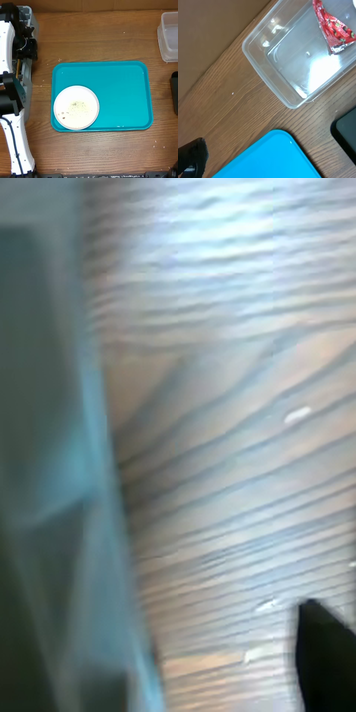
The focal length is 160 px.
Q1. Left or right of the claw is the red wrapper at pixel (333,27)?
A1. right

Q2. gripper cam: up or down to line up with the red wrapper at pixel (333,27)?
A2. up

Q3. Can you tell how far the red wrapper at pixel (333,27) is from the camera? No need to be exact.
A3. 358 millimeters

